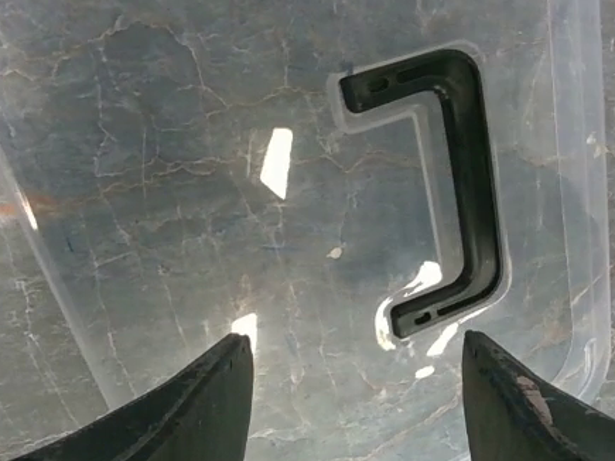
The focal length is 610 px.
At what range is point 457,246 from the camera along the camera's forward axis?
0.688ft

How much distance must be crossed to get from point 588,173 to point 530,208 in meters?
0.029

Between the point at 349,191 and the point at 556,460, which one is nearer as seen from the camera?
the point at 556,460

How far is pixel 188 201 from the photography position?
0.569 ft

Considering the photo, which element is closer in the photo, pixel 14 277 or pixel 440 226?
pixel 14 277

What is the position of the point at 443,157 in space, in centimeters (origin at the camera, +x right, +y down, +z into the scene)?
(4.5, -2.4, 19.8)

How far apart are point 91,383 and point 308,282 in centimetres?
7.0

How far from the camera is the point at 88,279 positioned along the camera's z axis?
0.169 metres

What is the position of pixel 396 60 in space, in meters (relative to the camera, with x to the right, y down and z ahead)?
(0.027, -0.050, 0.184)

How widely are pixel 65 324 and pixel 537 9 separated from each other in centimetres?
17.3

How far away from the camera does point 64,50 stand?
6.06 inches

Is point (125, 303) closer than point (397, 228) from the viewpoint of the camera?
Yes

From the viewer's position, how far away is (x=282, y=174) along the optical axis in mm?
181

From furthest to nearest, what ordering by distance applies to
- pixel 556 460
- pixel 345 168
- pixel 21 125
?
1. pixel 345 168
2. pixel 21 125
3. pixel 556 460

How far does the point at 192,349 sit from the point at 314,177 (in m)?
0.063

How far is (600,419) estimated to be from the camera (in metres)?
0.086

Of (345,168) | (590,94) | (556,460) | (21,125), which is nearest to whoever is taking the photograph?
(556,460)

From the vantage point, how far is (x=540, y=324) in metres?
0.234

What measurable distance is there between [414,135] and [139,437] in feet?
0.443

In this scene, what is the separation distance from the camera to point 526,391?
0.099m

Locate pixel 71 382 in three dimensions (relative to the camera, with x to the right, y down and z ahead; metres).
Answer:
(-0.066, 0.043, 0.175)

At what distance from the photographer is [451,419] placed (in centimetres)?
23.0

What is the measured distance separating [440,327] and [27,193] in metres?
0.138
